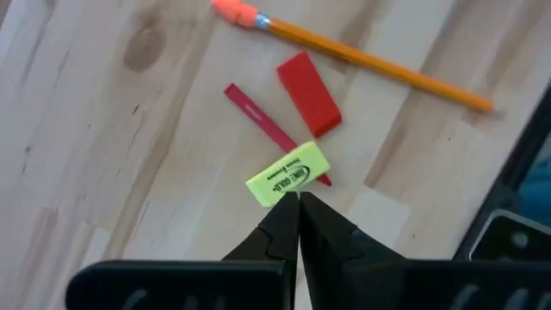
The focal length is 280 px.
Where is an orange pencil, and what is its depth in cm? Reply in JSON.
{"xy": [239, 13], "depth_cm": 15.2}
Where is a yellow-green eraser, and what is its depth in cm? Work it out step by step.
Location: (303, 164)
Edge pixels: (255, 197), (321, 153)
Apparent span = √((321 − 255)² + (197 − 153)²) = 79 px
Physical span ≈ 4.9 cm
Distance from the camera = focal length × physical span / apparent span = 280 × 4.9 / 79 = 17.4 cm
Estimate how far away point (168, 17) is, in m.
0.154
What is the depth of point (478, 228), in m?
0.201
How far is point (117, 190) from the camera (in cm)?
16.5
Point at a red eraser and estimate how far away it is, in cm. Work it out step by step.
Location: (297, 72)
Edge pixels: (290, 60), (330, 129)
Apparent span = √((330 − 290)² + (129 − 60)²) = 80 px
Physical span ≈ 4.8 cm
Distance from the camera = focal length × physical span / apparent span = 280 × 4.8 / 80 = 16.8 cm
